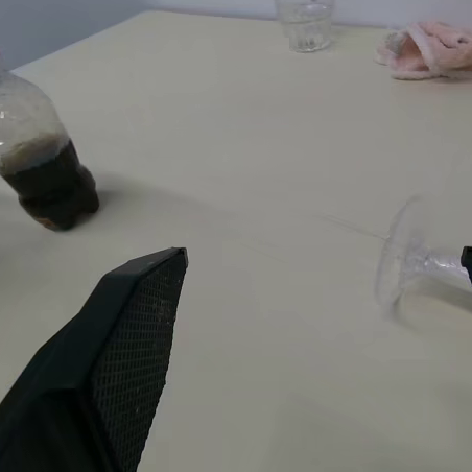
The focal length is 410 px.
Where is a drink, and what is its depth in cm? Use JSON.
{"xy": [53, 185], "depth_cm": 33.1}
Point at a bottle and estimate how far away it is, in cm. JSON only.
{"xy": [12, 121], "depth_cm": 29.6}
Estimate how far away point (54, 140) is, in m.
0.319
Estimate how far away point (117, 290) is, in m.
0.072
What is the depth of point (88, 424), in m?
0.058
